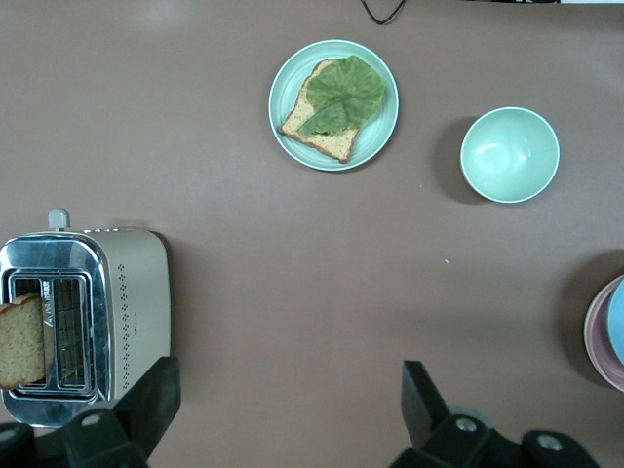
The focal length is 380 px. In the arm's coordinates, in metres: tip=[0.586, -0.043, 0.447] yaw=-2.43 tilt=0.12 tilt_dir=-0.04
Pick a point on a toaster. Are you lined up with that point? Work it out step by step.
Toaster: pixel (88, 322)
Where the gripper would land: (333, 274)
Offset right in the image ≈ -0.302 m
Offset up in the image ≈ -0.041 m
Image right, in the arm's axes = (cos(yaw), sin(yaw)) = (cos(-2.43), sin(-2.43)) = (-0.757, -0.653)
Image up, in the arm's axes = (-sin(yaw), cos(yaw)) = (0.653, -0.757)
Move = offset right × image right + offset up × image up = -0.302 × (-0.757, -0.653) + (-0.041) × (0.653, -0.757) = (0.202, 0.228) m
Target = tip + move = (0.586, -0.043) + (0.202, 0.228) = (0.788, 0.185) m
Length of the move = √(0.202² + 0.228²) = 0.305 m
Lined up (within 0.02 m)? 0.305 ≥ 0.02, so no
